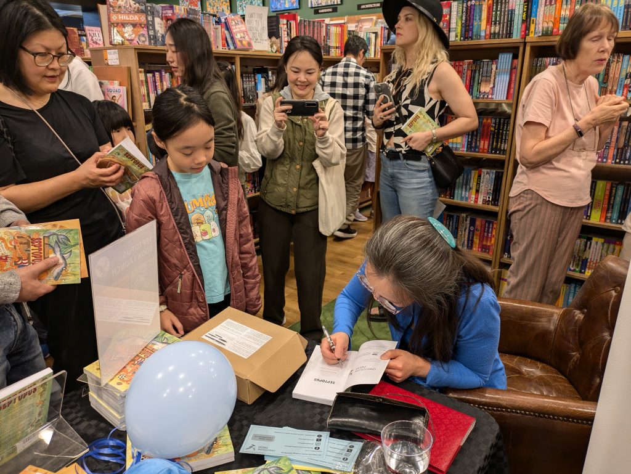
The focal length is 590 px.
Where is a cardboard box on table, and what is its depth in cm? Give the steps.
Location: (262, 360)
Edges: (200, 325), (293, 372)
Size in pixels = sqrt((293 - 200)^2 + (372 - 325)^2) = 104 px
Actual size: about 25.6 cm
Depth = focal length * actual size / size in pixels = 590 * 25.6 / 104 = 145.2 cm
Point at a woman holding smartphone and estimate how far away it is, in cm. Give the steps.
Location: (296, 185)
Edges: (301, 36), (301, 334)
Size in pixels = 334 - 36 = 298 px
Actual size: about 119.1 cm
Depth = focal length * actual size / size in pixels = 590 * 119.1 / 298 = 235.8 cm
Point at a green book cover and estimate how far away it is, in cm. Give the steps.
Location: (421, 127)
Edges: (413, 114), (435, 150)
Size in pixels = sqrt((435 - 413)^2 + (150 - 114)^2) = 42 px
Actual size: about 16.8 cm
Depth = focal length * actual size / size in pixels = 590 * 16.8 / 42 = 236.0 cm
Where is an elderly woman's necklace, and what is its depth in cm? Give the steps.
Location: (570, 99)
Edges: (561, 62), (595, 149)
Size in pixels = sqrt((595 - 561)^2 + (149 - 62)^2) = 93 px
Actual size: about 36.3 cm
Depth = focal length * actual size / size in pixels = 590 * 36.3 / 93 = 230.3 cm
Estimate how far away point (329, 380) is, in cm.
147.0
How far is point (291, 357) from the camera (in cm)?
148.4
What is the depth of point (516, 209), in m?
2.522
